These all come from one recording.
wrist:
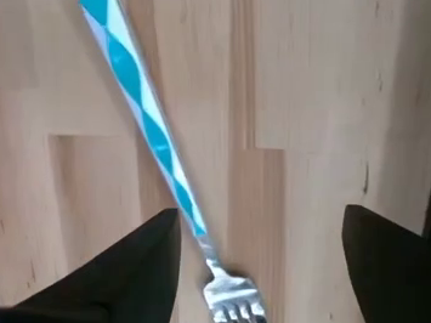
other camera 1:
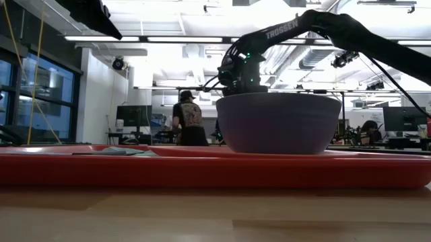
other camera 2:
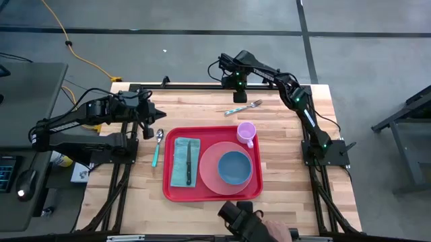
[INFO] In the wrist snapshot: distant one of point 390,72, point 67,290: Point 390,72
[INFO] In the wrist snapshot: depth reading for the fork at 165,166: 7.2 inches
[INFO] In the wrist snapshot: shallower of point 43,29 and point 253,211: Point 43,29
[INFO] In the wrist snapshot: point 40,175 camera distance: 7.8 inches
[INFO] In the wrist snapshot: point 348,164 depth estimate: 7.3 inches
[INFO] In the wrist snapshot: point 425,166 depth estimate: 7.2 inches
